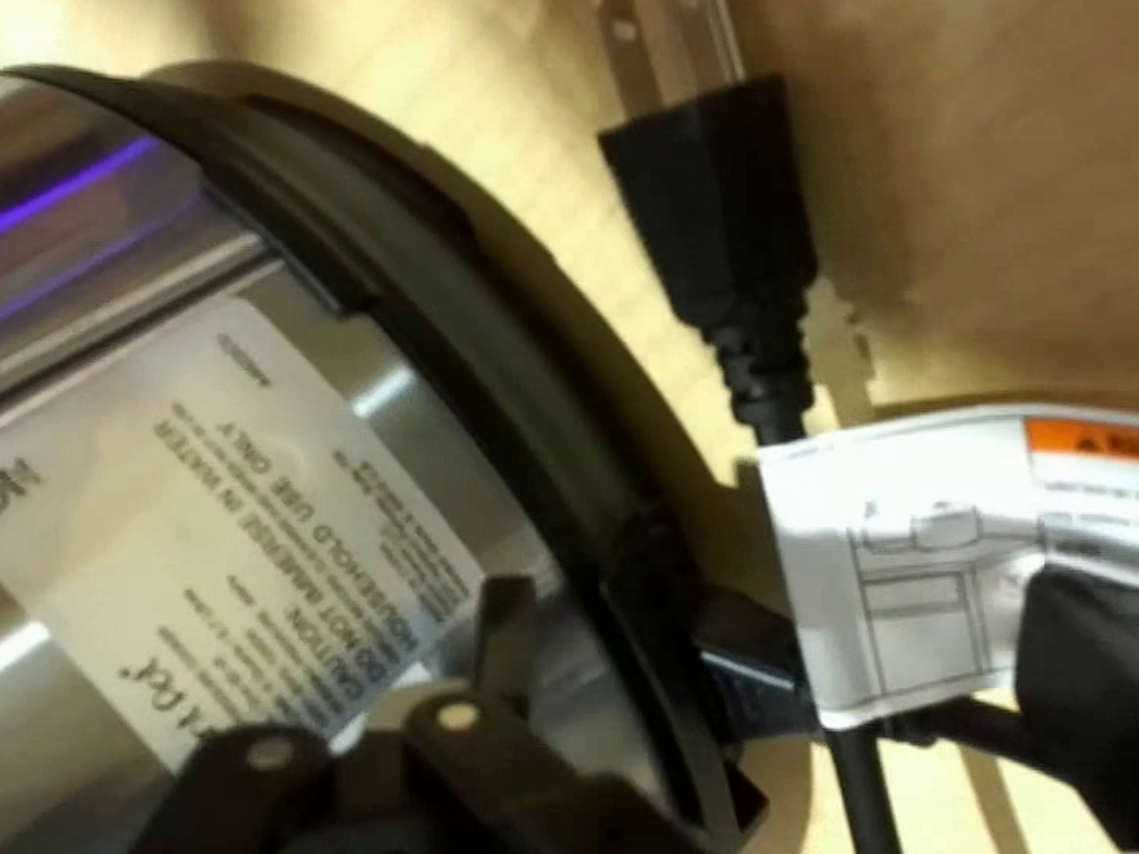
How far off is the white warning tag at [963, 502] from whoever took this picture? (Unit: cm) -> 16.5 cm.
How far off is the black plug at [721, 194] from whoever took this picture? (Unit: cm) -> 15.9 cm.
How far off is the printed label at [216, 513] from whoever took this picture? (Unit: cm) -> 15.9 cm.
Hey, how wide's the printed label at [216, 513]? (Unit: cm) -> 6.0 cm.
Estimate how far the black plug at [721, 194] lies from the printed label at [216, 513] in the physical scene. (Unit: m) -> 0.084 m.
